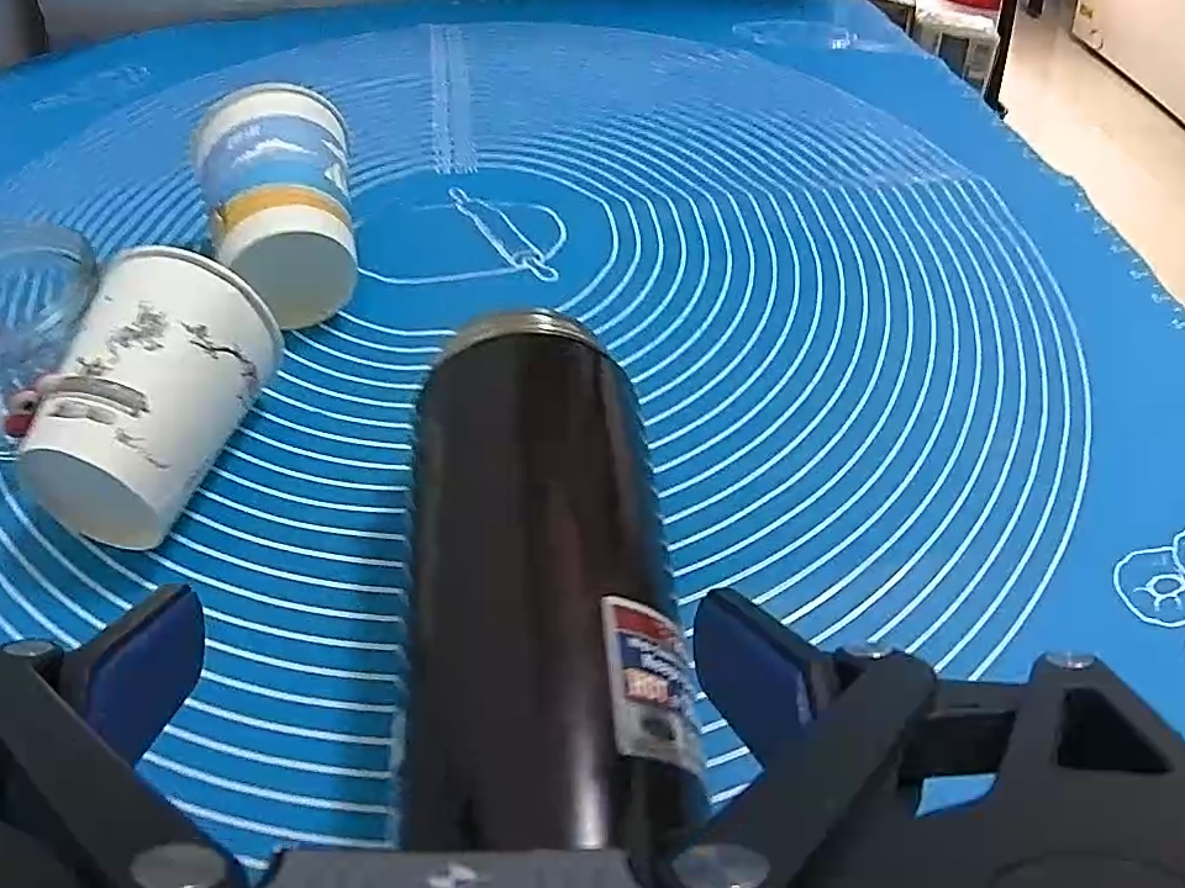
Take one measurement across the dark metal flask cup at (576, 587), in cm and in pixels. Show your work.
Actual span ≈ 5.8 cm
Edge pixels: (411, 580), (670, 591)
Span in pixels = sqrt((670 - 411)^2 + (591 - 580)^2) = 259 px
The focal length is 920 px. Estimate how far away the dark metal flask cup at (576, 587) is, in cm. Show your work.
Depth = focal length * actual span / span in pixels = 920 * 5.8 / 259 = 20.6 cm
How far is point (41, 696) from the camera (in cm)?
8.5
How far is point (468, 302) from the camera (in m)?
0.368
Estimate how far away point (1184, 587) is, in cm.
23.1
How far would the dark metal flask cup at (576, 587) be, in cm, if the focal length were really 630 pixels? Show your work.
Depth = focal length * actual span / span in pixels = 630 * 5.8 / 259 = 14.1 cm
